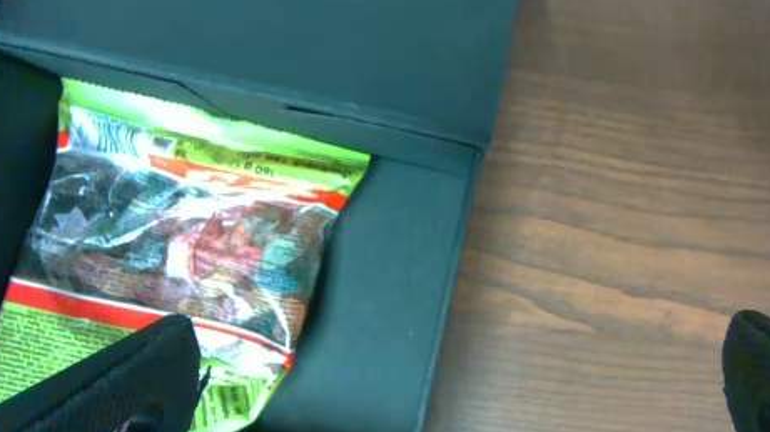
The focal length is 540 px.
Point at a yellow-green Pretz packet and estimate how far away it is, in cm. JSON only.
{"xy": [196, 200], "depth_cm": 24.9}
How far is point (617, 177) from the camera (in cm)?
28.1
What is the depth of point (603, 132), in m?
0.284
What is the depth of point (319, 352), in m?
0.264
